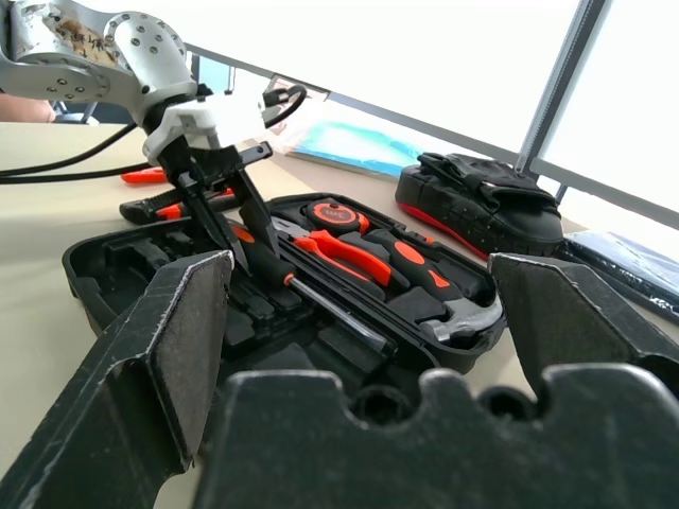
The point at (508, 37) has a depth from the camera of 85 centimetres.
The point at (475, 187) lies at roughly 48 centimetres from the camera.
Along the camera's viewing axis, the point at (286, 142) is 68 centimetres out.
